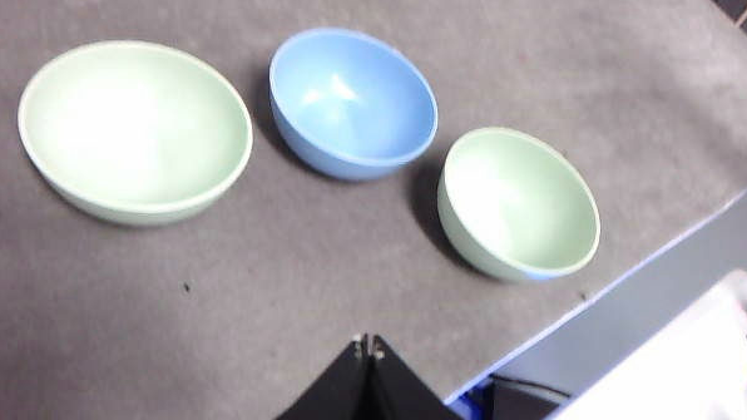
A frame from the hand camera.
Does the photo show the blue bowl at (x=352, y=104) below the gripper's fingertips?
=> No.
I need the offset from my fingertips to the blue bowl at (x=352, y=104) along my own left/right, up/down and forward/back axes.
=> 13 mm to the left, 8 mm up and 396 mm forward to get there.
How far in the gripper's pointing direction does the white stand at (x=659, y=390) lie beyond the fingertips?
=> Around 295 mm forward.
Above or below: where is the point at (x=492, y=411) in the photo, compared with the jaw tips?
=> In the photo, the point at (x=492, y=411) is below the jaw tips.
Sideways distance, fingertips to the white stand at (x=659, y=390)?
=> It's 248 mm to the right.
